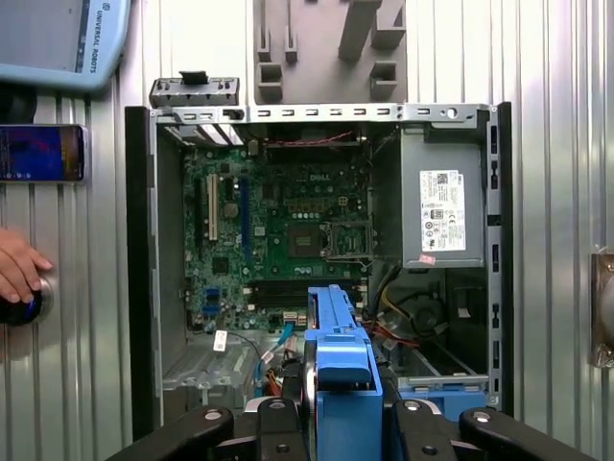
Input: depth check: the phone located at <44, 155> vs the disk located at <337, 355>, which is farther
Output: phone
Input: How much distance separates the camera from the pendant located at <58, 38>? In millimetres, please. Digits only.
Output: 485
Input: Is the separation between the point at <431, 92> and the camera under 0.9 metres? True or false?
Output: true
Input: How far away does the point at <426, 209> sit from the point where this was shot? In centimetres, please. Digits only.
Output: 36.6
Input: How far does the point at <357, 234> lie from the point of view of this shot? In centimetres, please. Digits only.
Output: 50.4
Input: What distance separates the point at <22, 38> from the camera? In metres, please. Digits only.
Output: 0.487
